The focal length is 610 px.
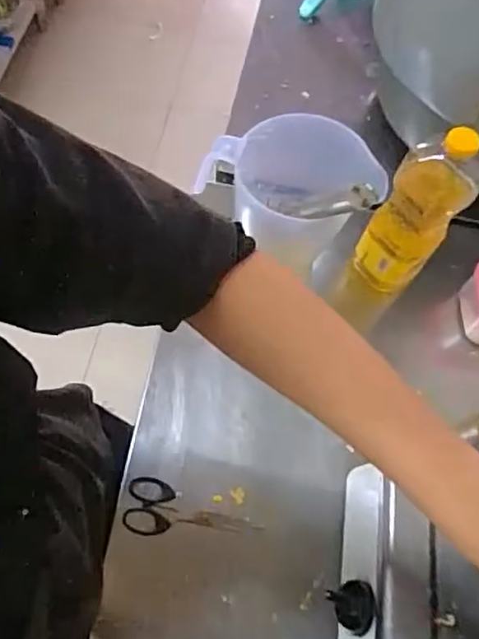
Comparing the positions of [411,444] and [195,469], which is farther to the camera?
[195,469]

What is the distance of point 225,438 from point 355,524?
0.165 m

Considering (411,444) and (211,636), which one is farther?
(211,636)

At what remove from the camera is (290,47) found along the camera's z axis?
105.4cm

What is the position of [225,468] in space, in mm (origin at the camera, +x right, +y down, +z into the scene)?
(-23, 164, 730)

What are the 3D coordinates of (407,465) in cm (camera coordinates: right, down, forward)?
(9.2, 8.0, 38.2)

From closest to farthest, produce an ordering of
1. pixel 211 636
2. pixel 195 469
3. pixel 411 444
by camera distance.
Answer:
pixel 411 444 < pixel 211 636 < pixel 195 469

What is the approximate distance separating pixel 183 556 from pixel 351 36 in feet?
2.942

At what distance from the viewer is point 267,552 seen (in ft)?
2.302

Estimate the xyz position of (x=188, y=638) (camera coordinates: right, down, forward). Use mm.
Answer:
(-58, 309, 647)

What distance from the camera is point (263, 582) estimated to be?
0.688 meters

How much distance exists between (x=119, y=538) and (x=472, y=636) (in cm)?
33.1

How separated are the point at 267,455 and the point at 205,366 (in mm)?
127

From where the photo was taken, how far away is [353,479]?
27.68 inches

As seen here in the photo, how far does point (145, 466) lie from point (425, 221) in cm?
41.4

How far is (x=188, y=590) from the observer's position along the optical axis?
667mm

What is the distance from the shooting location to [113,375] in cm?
112.2

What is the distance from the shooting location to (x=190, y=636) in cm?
64.9

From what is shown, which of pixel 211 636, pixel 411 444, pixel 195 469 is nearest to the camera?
pixel 411 444

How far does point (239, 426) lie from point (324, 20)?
770mm

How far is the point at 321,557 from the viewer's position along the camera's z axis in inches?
27.77

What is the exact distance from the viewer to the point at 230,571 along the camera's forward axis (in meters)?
0.687

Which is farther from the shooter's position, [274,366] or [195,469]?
[195,469]
